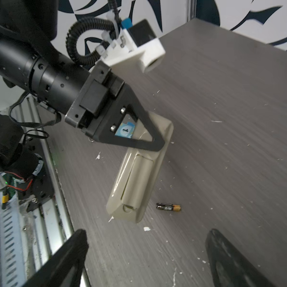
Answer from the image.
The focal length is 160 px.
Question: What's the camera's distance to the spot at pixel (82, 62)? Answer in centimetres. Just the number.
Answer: 19

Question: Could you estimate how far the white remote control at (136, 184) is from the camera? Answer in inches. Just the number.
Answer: 8

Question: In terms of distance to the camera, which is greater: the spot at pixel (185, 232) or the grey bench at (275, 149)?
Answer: grey bench at (275, 149)

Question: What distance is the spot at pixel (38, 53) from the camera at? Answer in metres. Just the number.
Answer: 0.16

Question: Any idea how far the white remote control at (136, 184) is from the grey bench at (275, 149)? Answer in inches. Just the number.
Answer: 12

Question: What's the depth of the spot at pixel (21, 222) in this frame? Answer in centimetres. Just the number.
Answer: 33

